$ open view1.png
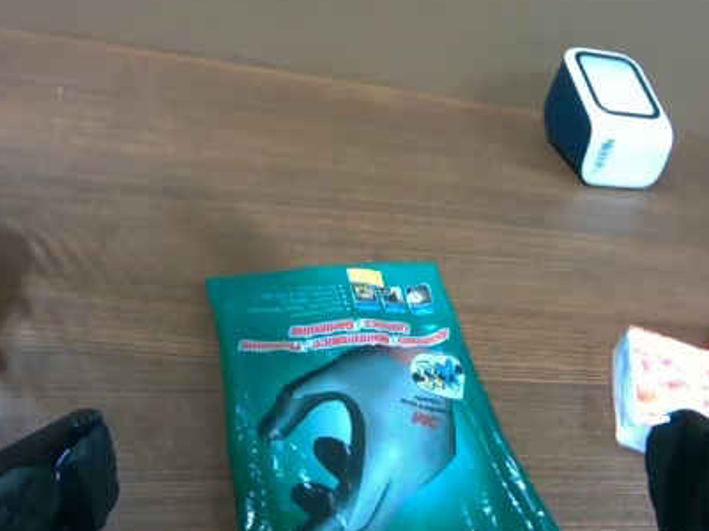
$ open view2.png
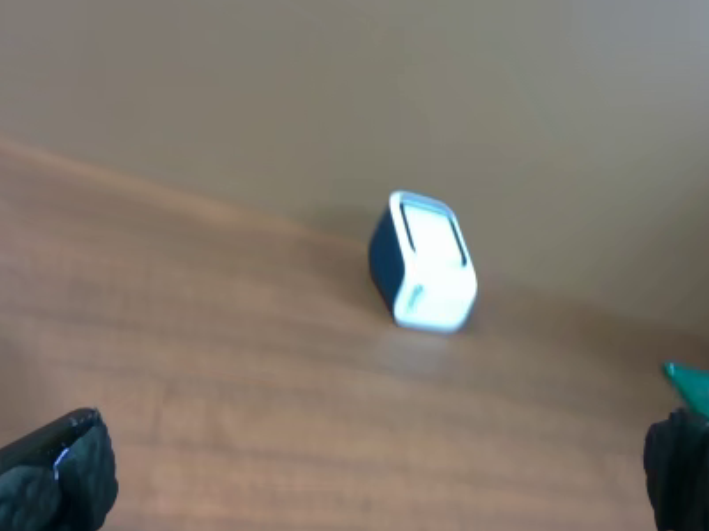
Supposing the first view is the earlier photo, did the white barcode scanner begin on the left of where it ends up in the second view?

no

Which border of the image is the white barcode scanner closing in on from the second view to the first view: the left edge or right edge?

right edge

